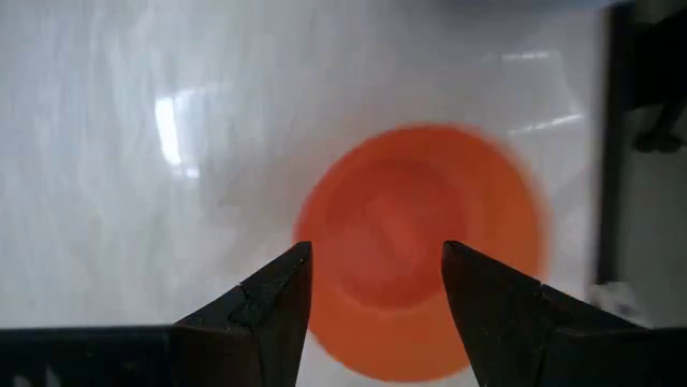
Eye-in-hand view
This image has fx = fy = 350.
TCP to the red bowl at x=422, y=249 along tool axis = 8.7 cm
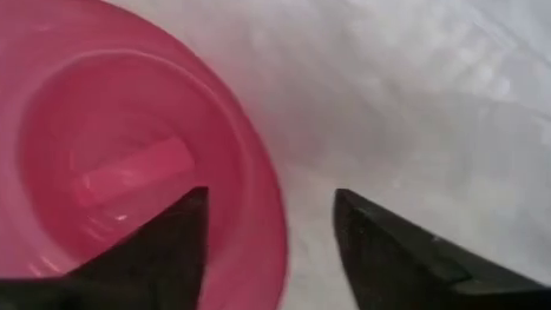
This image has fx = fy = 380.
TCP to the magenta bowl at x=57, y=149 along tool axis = 4.5 cm
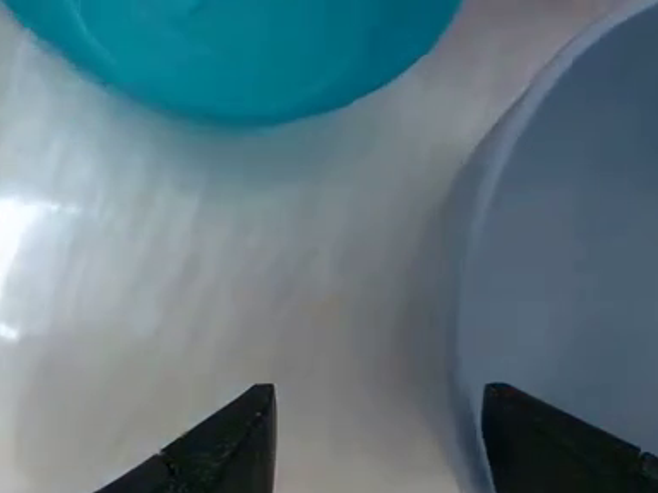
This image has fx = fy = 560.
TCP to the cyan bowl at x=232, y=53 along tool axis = 8.0 cm
